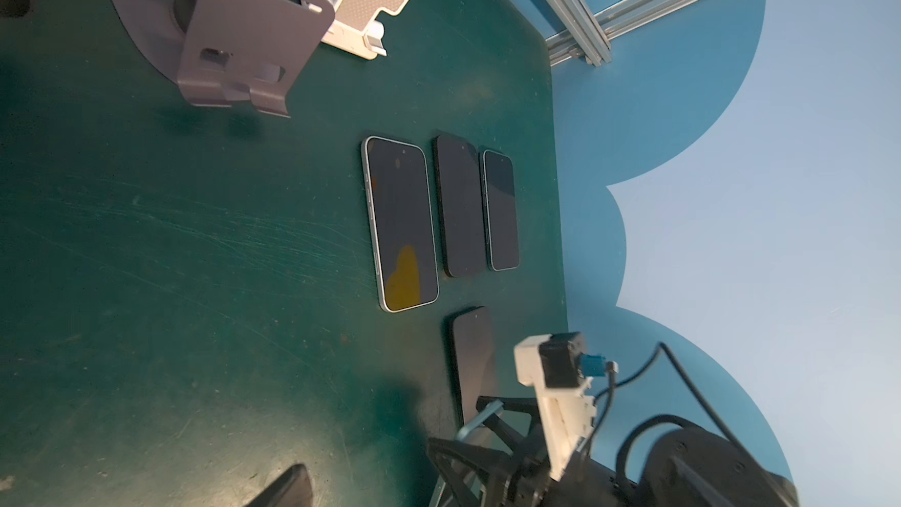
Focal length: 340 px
- State whether the grey phone stand near (250, 40) appears left or right of the gripper.
(a) left
(b) right
- (a)
- How far must I push the gripper forward so the fingertips line up with the grey phone stand near (250, 40)?
(a) 81 mm
(b) 150 mm
- (b)
- Using the camera on my hand, how far up or down is the grey phone stand near (250, 40) from where I point?
(a) up: 111 mm
(b) down: 111 mm
- (a)
